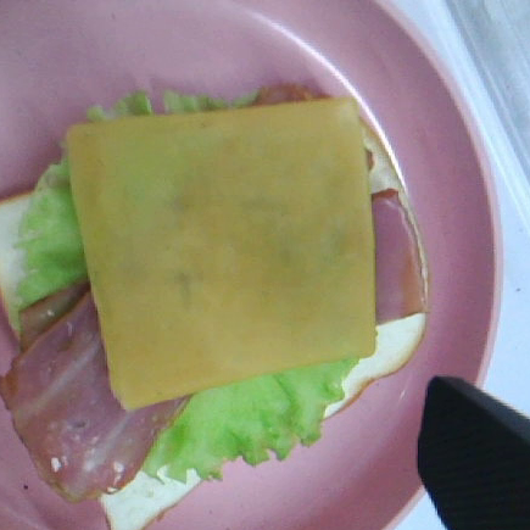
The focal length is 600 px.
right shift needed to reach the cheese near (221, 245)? yes
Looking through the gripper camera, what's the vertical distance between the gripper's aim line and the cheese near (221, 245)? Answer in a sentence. Looking through the wrist camera, the vertical separation between the gripper's forward line and the cheese near (221, 245) is 0.6 inches up.
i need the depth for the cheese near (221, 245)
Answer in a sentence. The range from the camera to the cheese near (221, 245) is 6.9 inches.
